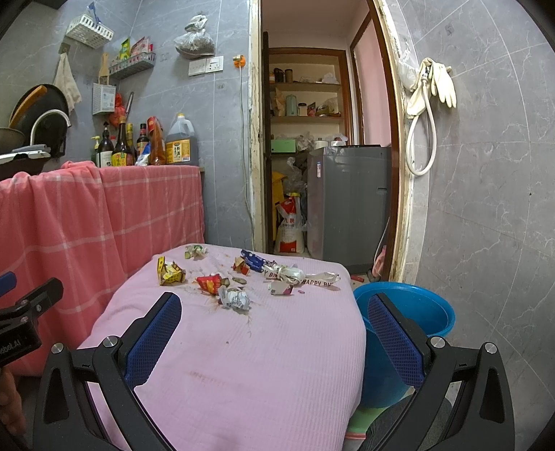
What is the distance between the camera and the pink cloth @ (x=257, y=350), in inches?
9.7
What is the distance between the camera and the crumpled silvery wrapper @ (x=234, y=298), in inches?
13.1
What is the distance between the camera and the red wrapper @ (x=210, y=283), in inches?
14.8
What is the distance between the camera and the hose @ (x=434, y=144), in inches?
29.0
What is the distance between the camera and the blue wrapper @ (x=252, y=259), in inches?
20.6
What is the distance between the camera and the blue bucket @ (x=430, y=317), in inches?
17.2
